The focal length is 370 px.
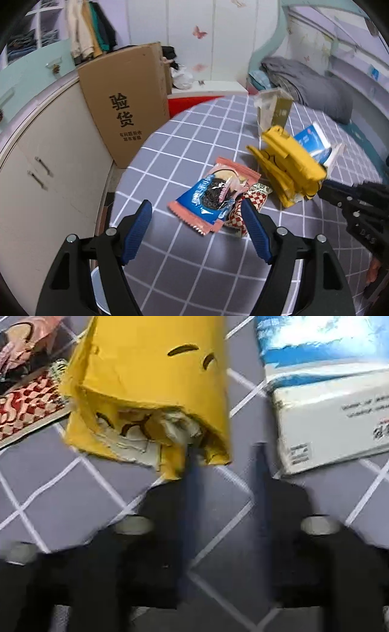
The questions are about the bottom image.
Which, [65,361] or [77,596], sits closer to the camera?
[77,596]

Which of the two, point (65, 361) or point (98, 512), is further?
point (65, 361)

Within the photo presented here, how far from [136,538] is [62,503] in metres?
0.079

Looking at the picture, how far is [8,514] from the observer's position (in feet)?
0.500

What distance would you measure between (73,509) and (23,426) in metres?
0.049

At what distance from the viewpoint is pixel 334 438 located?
0.409 feet

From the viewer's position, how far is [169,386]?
11.5cm

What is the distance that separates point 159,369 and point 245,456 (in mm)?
53

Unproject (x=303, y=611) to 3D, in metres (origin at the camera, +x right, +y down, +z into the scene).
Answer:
(0.036, 0.050, 0.121)

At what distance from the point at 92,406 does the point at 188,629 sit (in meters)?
0.087

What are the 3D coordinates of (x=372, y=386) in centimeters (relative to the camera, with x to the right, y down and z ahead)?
(6.0, -2.7, 11.3)

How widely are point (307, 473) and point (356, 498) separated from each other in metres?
0.022

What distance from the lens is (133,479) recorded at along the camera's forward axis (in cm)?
15.3

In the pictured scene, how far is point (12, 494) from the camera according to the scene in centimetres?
15.7

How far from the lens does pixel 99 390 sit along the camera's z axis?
11.7 cm

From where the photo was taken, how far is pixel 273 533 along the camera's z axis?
8.8 centimetres

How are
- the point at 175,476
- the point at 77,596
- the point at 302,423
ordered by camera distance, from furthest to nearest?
the point at 175,476 → the point at 302,423 → the point at 77,596

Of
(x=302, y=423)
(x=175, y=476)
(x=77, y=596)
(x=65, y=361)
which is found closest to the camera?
(x=77, y=596)

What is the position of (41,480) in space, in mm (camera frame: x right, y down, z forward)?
(-68, 7, 158)

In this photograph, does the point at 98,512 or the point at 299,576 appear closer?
the point at 299,576

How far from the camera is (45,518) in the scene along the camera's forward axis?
0.492 ft

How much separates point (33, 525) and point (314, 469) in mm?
118

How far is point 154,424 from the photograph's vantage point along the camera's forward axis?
0.130 m
